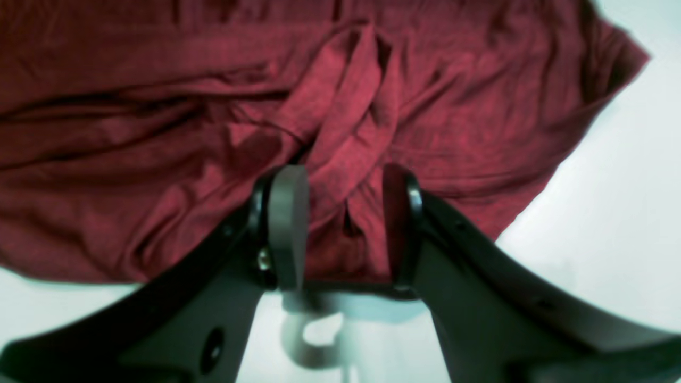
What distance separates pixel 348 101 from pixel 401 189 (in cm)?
9.4

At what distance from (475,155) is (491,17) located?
89mm

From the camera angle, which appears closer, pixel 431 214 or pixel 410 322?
pixel 431 214

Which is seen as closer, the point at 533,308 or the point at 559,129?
the point at 533,308

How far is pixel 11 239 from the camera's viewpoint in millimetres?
160

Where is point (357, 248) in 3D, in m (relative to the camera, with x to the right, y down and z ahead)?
(0.008, 0.029, 0.150)

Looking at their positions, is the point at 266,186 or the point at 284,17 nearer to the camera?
the point at 266,186

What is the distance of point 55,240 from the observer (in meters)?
0.161

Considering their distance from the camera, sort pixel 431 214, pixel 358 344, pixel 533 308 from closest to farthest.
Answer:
pixel 533 308
pixel 431 214
pixel 358 344

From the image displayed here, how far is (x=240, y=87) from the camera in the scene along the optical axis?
0.180 metres

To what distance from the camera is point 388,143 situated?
163mm

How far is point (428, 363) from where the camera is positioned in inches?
5.59

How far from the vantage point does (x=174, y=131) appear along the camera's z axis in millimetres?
176

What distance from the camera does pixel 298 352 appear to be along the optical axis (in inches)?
5.75

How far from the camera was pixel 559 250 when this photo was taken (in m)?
0.151

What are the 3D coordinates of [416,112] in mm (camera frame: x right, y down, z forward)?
(44, -46, 169)

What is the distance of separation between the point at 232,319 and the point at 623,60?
22.4cm

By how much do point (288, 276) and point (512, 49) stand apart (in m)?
0.179

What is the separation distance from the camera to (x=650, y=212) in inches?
6.04

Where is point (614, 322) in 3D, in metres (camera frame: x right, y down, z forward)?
(0.045, 0.022, 0.047)

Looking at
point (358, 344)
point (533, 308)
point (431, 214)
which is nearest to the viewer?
point (533, 308)

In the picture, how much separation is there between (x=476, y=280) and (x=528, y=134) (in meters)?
0.135

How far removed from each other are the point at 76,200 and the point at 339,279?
0.521ft
